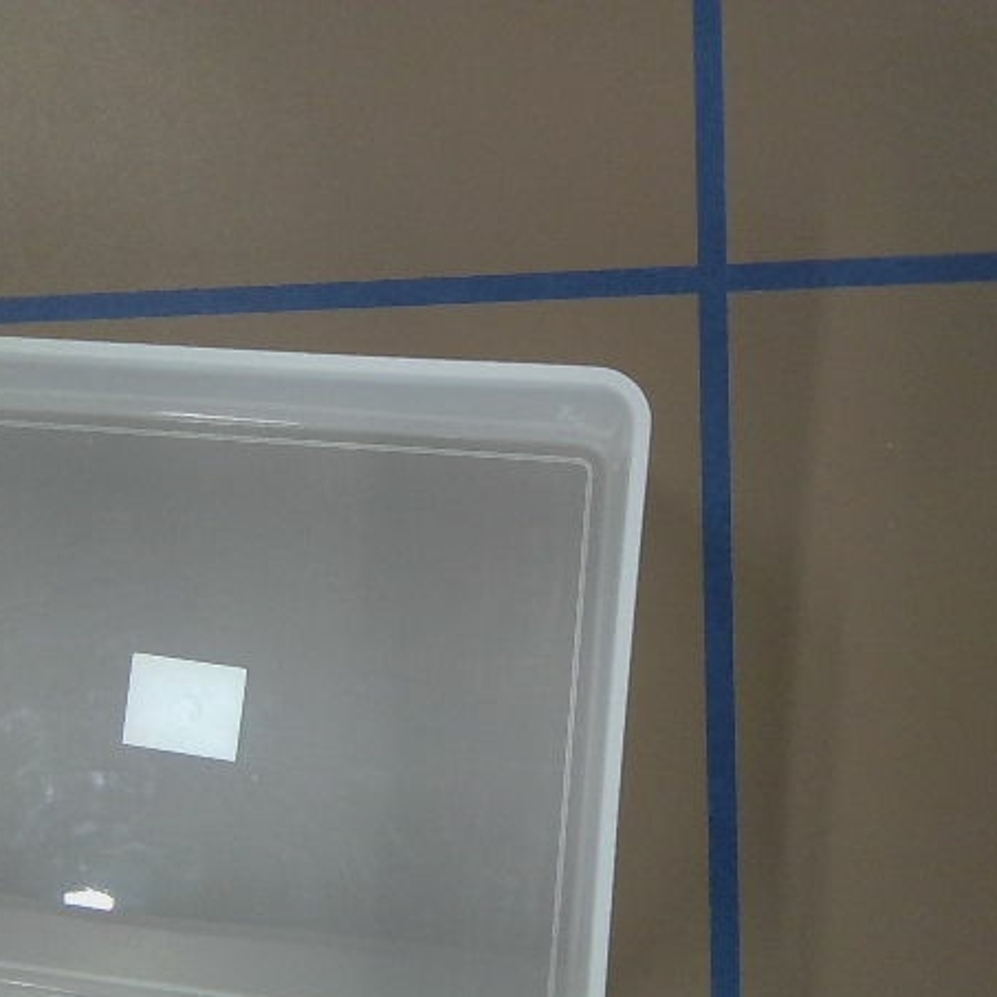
Estimate how far from the lens the white label near (183, 703) is. No need to be exact. Use a full sentence.

The distance from the camera to the white label near (183, 703) is 39 centimetres.

Let me know whether the white label near (183, 703) exceeds 3 centimetres in width. (Y/N)

Y

From the camera, how far is the translucent frosted-white rectangular plastic bin near (203, 665)? No need to be exact. Use a full sentence.

The z-distance from the camera to the translucent frosted-white rectangular plastic bin near (203, 665) is 39 centimetres.

